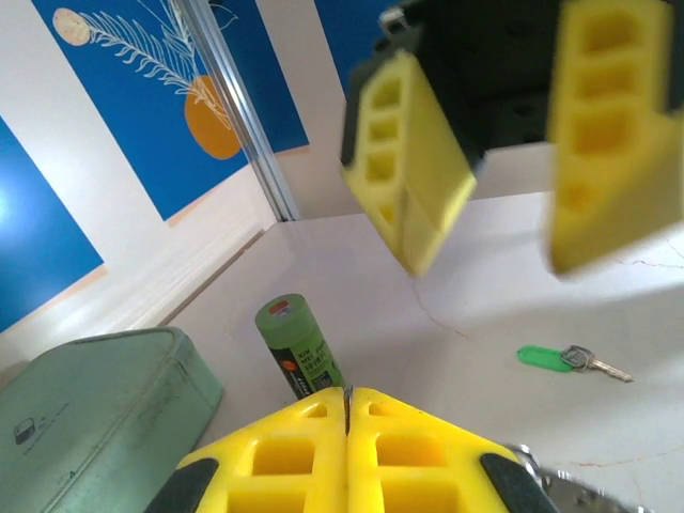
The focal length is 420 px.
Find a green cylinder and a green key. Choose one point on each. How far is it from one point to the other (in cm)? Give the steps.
Green cylinder: pixel (289, 328), depth ≈ 36.0 cm
Green key: pixel (532, 355), depth ≈ 37.0 cm
Gap in the image plane ≈ 21.6 cm
Depth gap = 37.0 − 36.0 = 1.0 cm
Straight-line distance = √(gap in the image plane² + depth gap²) = √(21.6² + 1.0²) = 21.6 cm
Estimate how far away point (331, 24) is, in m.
0.71
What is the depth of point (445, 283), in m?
0.51
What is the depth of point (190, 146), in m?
0.78
